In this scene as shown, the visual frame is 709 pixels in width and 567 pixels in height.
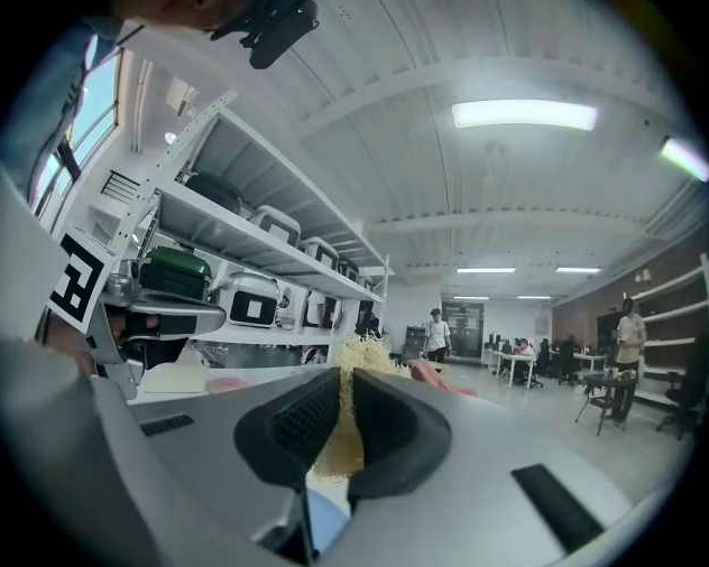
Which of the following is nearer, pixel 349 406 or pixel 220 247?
pixel 349 406

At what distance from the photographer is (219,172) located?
2.434ft

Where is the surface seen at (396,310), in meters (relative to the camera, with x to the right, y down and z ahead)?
(1.326, 0.864, 5.260)

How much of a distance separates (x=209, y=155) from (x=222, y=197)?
34.7 cm

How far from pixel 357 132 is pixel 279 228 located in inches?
53.51

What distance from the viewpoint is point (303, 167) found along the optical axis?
1808 millimetres

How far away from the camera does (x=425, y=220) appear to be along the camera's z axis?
2.444 meters

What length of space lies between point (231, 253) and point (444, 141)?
2.095 meters

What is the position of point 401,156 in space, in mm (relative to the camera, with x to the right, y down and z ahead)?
(509, -1370, 1572)

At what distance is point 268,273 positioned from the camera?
130.4 cm

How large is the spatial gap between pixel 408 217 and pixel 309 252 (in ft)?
6.847

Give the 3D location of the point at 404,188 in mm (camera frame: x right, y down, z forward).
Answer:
(654, -1233, 2027)

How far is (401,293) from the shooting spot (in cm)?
533.7

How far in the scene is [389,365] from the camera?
120 millimetres

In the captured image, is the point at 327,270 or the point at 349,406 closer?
the point at 349,406

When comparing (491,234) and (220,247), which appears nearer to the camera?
(220,247)

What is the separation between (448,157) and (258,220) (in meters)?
1.898

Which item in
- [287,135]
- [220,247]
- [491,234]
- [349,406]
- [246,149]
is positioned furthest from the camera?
[491,234]

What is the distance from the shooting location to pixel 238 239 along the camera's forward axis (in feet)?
2.355

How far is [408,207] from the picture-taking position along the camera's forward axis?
2.354 metres

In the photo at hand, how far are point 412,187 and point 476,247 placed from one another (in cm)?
192.9

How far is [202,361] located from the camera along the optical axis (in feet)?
2.159

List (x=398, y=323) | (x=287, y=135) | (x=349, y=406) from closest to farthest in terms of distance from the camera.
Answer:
(x=349, y=406) → (x=287, y=135) → (x=398, y=323)
